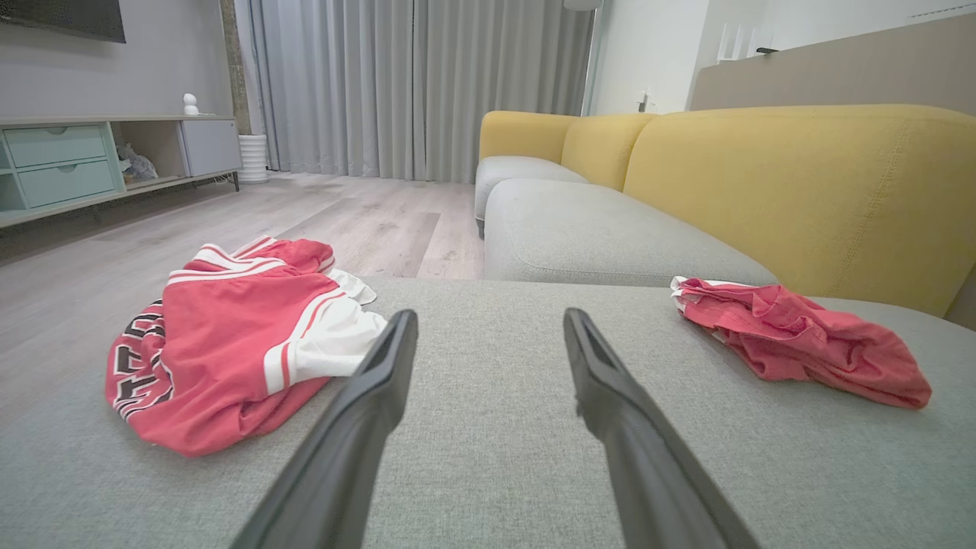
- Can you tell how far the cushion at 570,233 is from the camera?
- 79.5 centimetres
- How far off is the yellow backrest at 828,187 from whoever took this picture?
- 68.7 centimetres
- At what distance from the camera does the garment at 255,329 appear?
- 28.6 centimetres
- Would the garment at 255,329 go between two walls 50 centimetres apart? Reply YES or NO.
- YES
